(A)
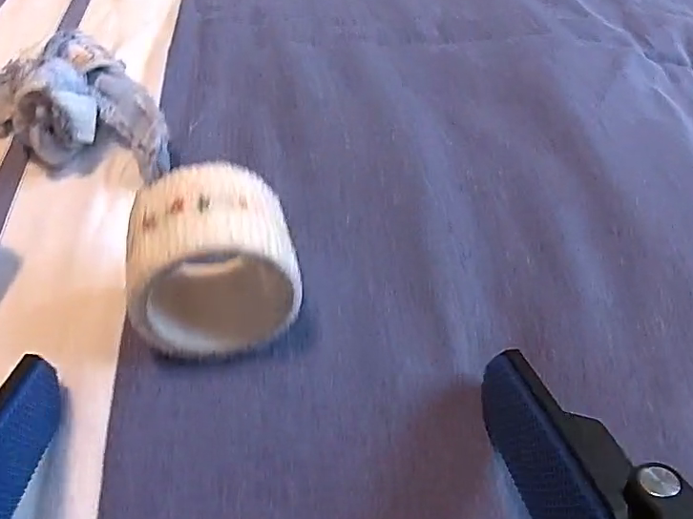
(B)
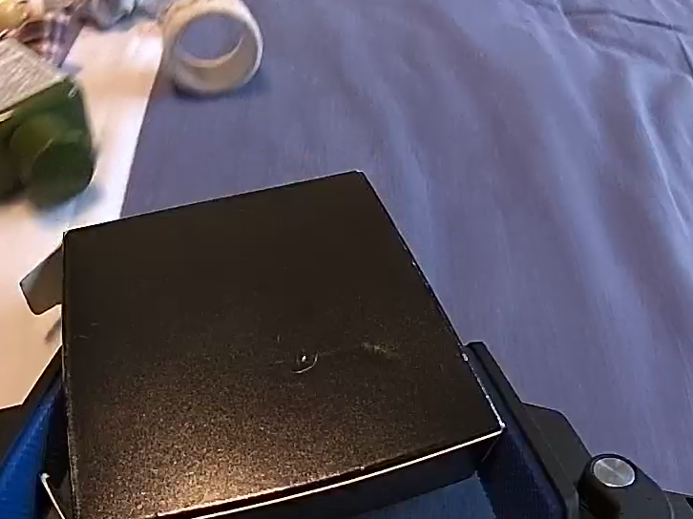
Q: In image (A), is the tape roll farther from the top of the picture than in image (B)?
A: yes
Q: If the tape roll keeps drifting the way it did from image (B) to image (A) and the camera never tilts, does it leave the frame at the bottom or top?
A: bottom
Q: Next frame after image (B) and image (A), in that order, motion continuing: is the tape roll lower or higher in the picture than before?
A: lower
